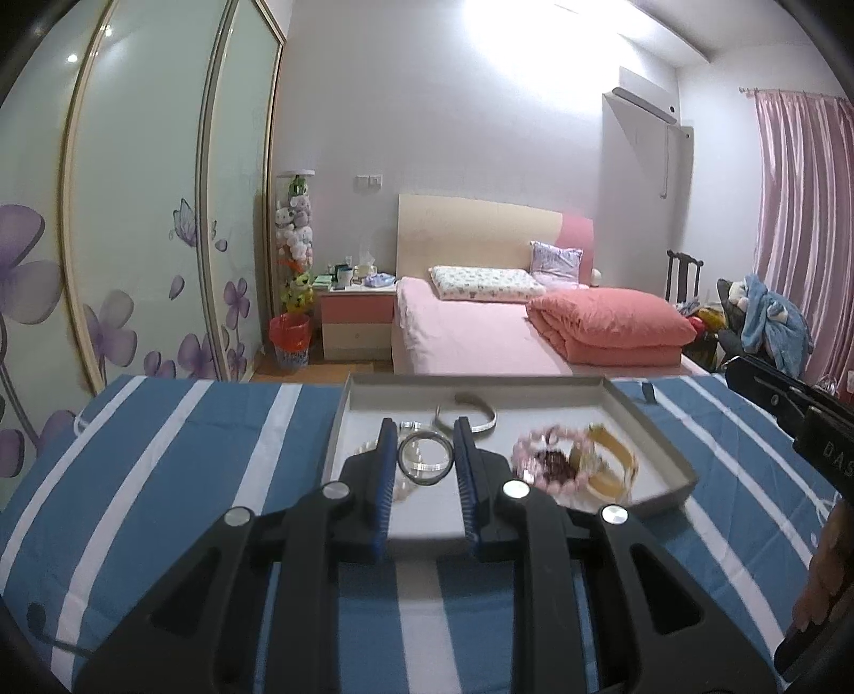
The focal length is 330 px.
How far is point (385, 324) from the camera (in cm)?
195.5
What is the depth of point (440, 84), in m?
1.692
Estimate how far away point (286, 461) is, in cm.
26.7
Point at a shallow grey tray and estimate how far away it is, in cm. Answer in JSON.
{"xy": [425, 526], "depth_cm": 21.8}
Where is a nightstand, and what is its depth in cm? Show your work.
Position in the image: (357, 316)
Endpoints: (357, 285), (358, 360)
Size in the image = √((358 - 357)² + (360 - 285)²) = 75 px
Real size ≈ 46.7 cm
Depth = focal length × real size / size in the image = 330 × 46.7 / 75 = 205.5 cm
